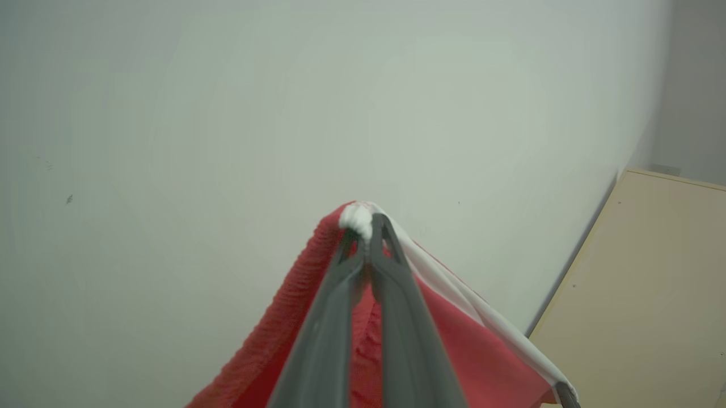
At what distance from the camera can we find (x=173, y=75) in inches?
11.05

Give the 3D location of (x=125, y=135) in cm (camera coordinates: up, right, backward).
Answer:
(8.4, -24.2, -26.8)

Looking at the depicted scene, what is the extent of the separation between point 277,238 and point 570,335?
1265 mm

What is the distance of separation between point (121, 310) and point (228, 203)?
16.9cm

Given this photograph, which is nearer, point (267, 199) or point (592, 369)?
point (267, 199)

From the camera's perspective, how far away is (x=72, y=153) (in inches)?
9.65

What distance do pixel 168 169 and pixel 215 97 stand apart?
0.098 m

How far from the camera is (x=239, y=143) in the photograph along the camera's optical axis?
339mm

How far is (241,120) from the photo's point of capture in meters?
0.332

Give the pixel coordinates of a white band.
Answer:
(488, 314)

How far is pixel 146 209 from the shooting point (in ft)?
0.967

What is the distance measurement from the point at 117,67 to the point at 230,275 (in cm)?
26.4

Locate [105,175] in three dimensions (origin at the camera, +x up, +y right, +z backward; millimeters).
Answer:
(42, -261, -265)

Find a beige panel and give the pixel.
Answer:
(652, 283)

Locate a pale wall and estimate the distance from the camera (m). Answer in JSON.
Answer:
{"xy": [227, 113], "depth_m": 0.321}

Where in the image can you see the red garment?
(454, 351)

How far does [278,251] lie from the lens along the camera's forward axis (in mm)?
408

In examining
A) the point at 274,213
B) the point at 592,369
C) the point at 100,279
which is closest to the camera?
the point at 100,279

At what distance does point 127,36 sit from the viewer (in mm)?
249

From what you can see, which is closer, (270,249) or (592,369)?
(270,249)

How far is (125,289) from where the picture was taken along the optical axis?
0.975ft
